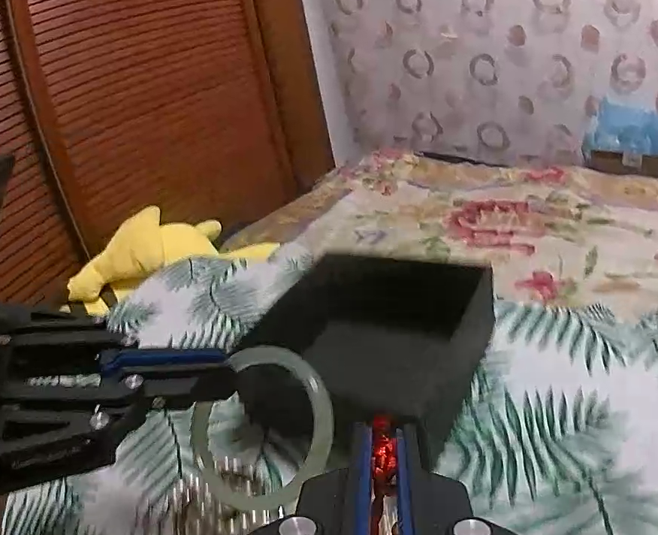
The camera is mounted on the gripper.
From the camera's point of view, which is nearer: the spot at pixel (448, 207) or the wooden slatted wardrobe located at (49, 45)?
wooden slatted wardrobe located at (49, 45)

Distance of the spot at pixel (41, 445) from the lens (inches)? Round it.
5

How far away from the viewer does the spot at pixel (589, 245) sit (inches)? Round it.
36

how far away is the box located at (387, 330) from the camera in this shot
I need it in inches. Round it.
13

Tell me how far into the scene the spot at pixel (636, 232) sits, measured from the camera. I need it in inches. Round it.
36

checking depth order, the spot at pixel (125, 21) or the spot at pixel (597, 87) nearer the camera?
spot at pixel (125, 21)

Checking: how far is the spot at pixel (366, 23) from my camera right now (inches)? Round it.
81

